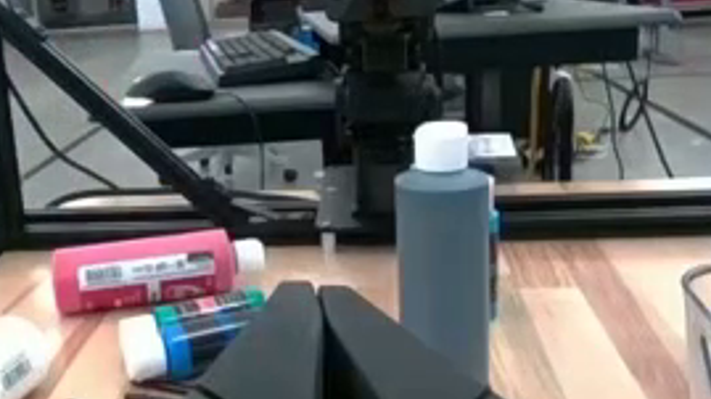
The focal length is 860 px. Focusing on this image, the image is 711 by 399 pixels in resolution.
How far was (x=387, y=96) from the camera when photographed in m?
0.730

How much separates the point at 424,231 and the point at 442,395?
0.385 metres

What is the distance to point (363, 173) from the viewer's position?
30.34 inches

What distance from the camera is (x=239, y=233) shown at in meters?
0.774

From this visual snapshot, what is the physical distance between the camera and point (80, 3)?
4968 mm

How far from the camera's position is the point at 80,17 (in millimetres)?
4986

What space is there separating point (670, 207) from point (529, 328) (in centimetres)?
28.2

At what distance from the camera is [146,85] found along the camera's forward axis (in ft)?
3.690

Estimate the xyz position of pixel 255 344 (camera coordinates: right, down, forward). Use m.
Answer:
(-0.010, 0.014, 0.085)

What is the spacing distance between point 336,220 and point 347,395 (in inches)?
26.74

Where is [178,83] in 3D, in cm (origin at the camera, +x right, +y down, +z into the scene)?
(-24.0, -15.6, 112.6)

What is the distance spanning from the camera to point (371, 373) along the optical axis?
0.265 ft

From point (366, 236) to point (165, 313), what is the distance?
0.820 ft

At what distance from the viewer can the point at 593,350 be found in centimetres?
57.7

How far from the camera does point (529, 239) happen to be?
77.8 centimetres

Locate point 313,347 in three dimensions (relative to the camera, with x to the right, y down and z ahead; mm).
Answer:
(-5, 15, 86)
